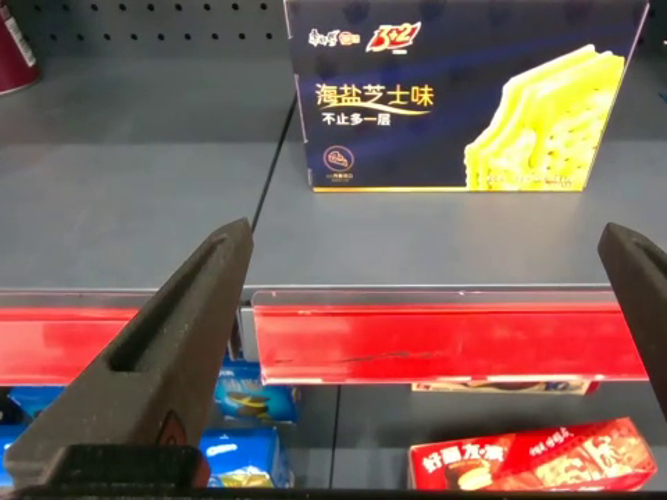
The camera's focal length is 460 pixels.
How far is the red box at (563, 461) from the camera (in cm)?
48.9
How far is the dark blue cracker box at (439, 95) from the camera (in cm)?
24.3
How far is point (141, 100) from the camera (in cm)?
35.8
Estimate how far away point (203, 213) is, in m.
0.26
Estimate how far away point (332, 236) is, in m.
0.25
